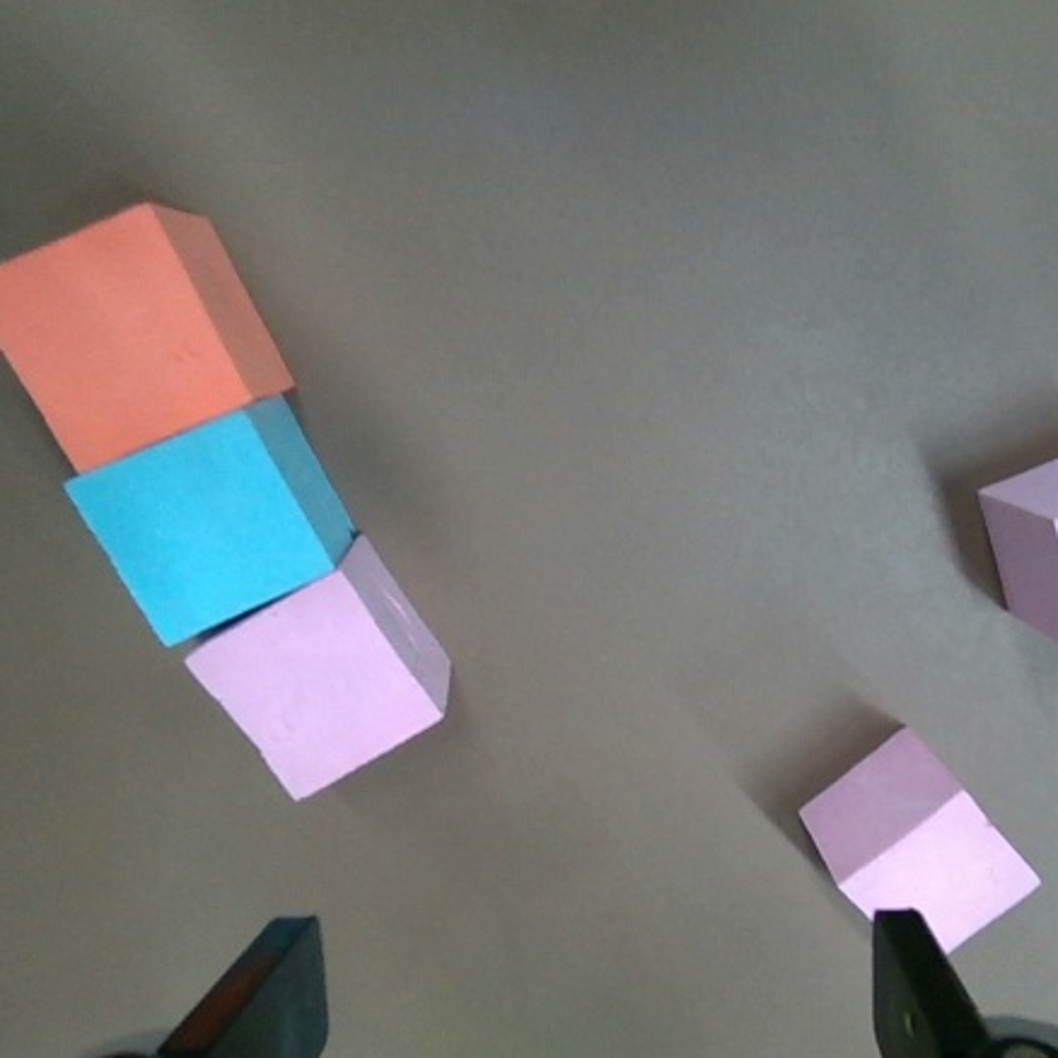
Operator: relative to the pink foam cube at pixel <907, 844>, is the orange block at pixel <134, 336> down or up in the photo
Robot: Up
Operator: if the fingers only open to 5 inches, is the blue block at pixel <213, 520> too wide for them?
Robot: Nope
Operator: Is the pink foam cube at pixel <907, 844> narrow enough to fit between fingers with a 6 inches opening?
Robot: Yep
Operator: The orange block at pixel <134, 336> is where the pink block at pixel <332, 675> has to end up. Which way does it move, left or right?
Robot: Left
Operator: Does the blue block at pixel <213, 520> need to move down or up in the image so that it reaches the orange block at pixel <134, 336>?
Robot: Up
Operator: Toward which side of the frame must the pink block at pixel <332, 675> be moved to get to the pink foam cube at pixel <907, 844>? Say left or right.
Robot: Right
